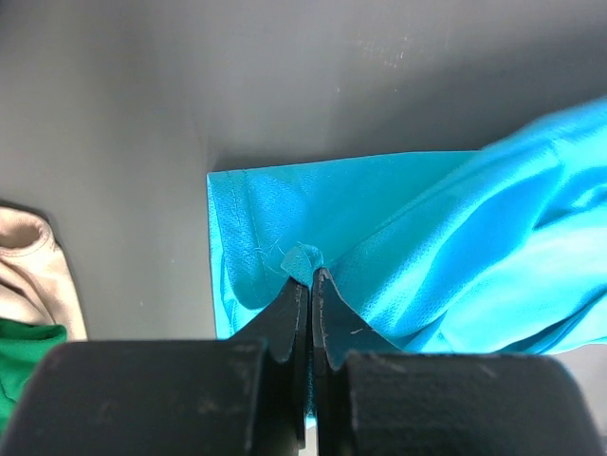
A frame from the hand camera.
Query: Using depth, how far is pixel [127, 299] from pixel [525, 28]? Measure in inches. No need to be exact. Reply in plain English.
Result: Pixel [525, 28] lies at a distance from pixel [127, 299] of about 11in.
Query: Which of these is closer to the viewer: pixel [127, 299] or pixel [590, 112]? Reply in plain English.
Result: Comparing pixel [127, 299] and pixel [590, 112], the smaller distance from the camera belongs to pixel [590, 112].
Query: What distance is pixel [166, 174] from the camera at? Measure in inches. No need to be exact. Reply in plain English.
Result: Pixel [166, 174] sits 8in from the camera.
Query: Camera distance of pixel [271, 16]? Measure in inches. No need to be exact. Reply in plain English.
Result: Seen from the camera, pixel [271, 16] lies at a depth of 6in.
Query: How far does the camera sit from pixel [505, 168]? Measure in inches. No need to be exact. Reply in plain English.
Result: The distance from the camera to pixel [505, 168] is 7in.
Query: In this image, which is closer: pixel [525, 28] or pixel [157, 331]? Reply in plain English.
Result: Comparing how far pixel [525, 28] and pixel [157, 331] are from the camera, the nearer is pixel [525, 28].
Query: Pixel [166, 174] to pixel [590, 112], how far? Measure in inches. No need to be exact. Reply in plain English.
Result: From pixel [166, 174] to pixel [590, 112] it is 9in.
